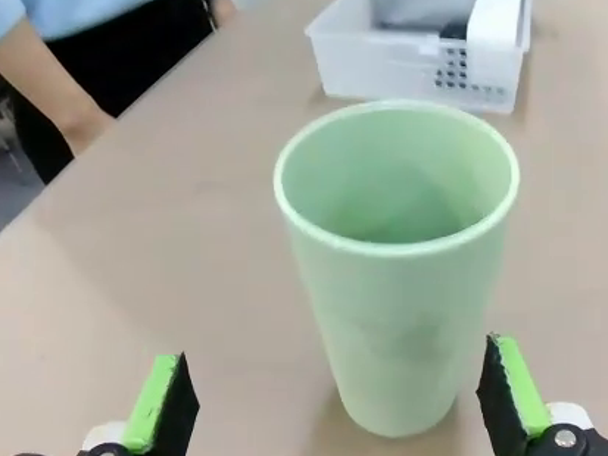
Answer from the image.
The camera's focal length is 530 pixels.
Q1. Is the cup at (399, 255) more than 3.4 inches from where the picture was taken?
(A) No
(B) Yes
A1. (B) Yes

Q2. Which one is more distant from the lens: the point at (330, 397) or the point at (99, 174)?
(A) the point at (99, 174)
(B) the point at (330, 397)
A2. (A) the point at (99, 174)

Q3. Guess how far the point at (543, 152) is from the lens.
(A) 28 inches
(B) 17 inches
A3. (B) 17 inches

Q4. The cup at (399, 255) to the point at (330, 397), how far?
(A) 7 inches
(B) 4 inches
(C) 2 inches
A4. (A) 7 inches

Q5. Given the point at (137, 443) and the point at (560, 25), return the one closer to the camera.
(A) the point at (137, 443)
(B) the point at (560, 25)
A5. (A) the point at (137, 443)

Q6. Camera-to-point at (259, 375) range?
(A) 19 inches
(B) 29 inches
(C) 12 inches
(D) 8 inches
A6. (C) 12 inches

